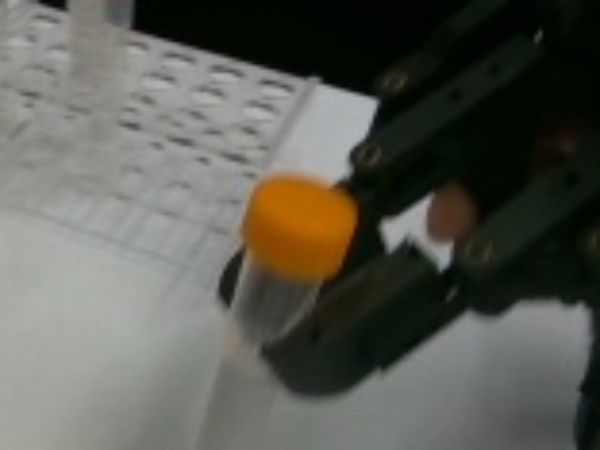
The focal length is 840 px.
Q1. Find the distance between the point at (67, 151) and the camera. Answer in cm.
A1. 37.5 cm, roughly.

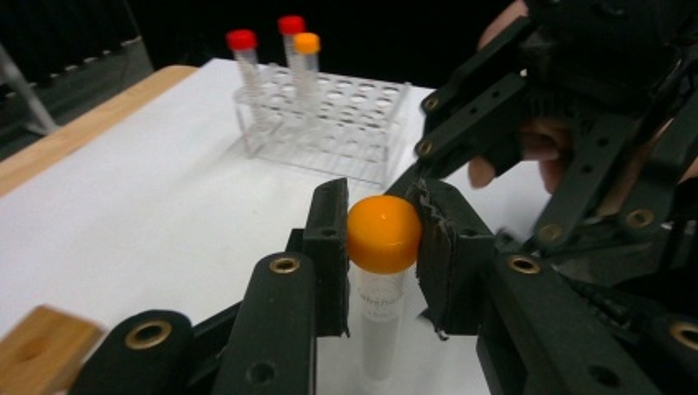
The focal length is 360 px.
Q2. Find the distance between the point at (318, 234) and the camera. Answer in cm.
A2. 7.7 cm, roughly.

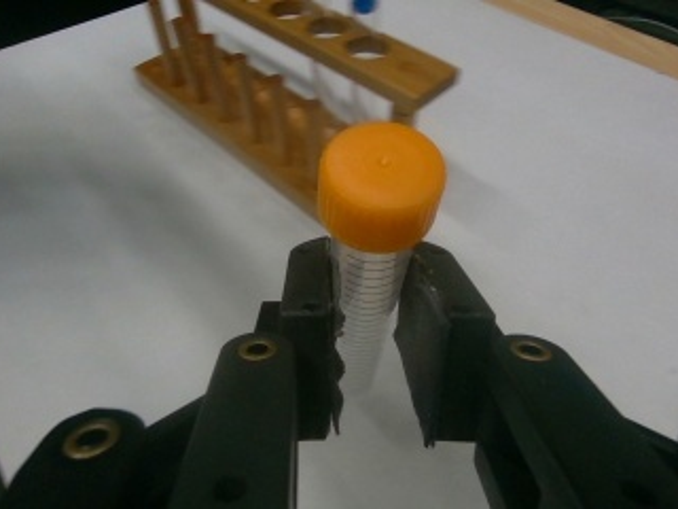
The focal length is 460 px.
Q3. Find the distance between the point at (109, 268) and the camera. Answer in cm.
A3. 25.2 cm, roughly.

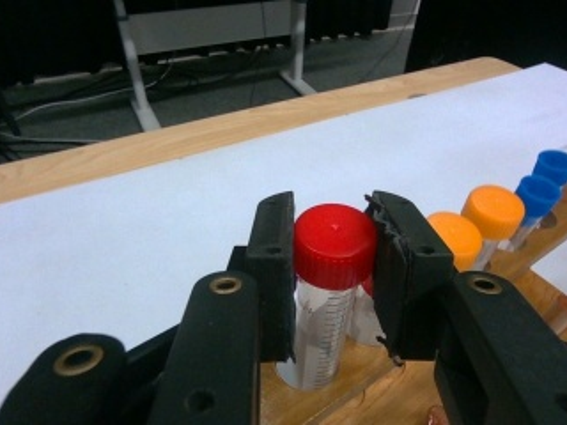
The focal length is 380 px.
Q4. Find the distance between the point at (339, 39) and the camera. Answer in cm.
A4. 244.5 cm, roughly.

